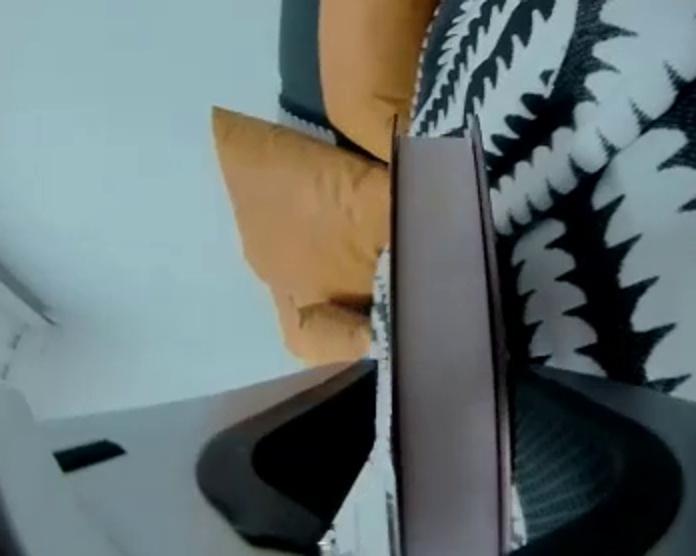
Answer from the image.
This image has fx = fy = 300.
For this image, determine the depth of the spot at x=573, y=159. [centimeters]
9.0cm
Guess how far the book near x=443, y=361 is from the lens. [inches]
3.6in
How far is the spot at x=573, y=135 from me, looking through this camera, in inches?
3.4in
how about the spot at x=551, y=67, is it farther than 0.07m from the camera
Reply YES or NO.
YES
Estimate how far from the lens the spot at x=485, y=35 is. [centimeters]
14.2cm
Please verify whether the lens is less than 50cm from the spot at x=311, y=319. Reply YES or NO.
NO
